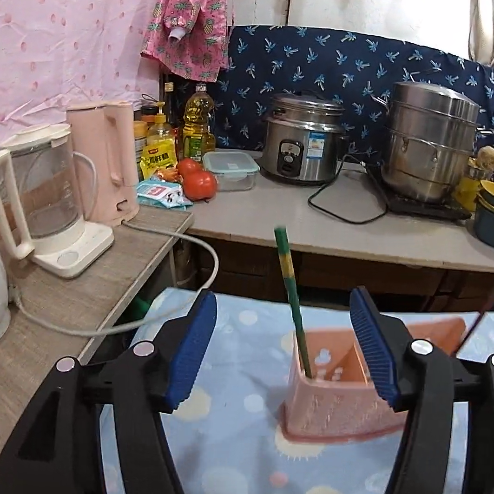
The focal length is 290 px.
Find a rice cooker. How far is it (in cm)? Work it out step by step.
Location: (305, 139)
Edges: (296, 184), (313, 96)
Size in the image = sqrt((313 - 296)^2 + (184 - 96)^2) = 90 px
Physical size: about 26.5 cm
Depth = focal length * physical size / size in the image = 290 * 26.5 / 90 = 85.4 cm
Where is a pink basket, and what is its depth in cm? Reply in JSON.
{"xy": [337, 390], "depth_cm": 19.1}
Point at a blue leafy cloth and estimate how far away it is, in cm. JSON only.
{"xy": [351, 74], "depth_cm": 93.5}
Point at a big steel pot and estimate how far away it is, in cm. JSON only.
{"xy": [432, 143], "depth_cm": 65.4}
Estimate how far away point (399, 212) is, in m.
0.766
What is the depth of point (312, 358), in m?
0.258
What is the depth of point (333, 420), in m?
0.224
